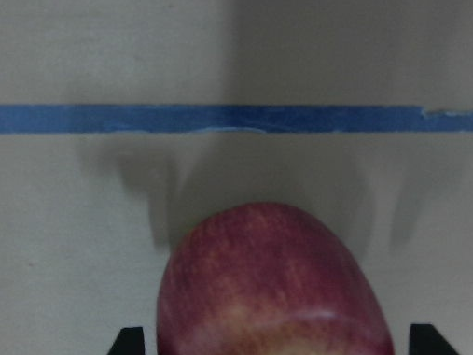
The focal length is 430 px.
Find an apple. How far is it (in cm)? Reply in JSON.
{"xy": [270, 317], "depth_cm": 11.1}
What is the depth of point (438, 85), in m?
0.151
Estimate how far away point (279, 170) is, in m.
0.159
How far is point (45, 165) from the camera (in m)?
0.148
